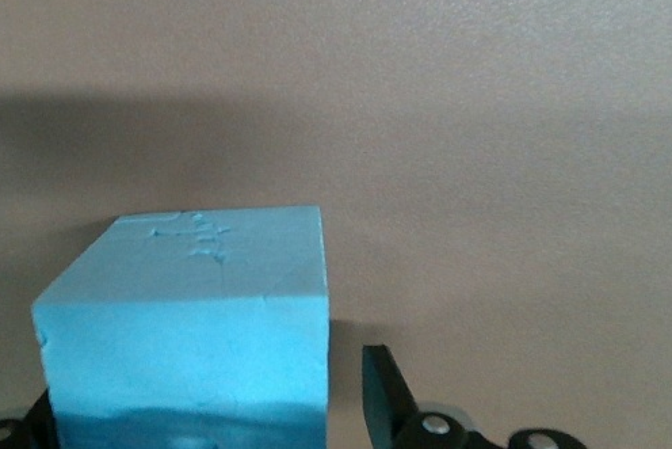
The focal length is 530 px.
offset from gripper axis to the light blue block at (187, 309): 0.6 centimetres left, 3.8 centimetres up
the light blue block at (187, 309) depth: 10.6 centimetres
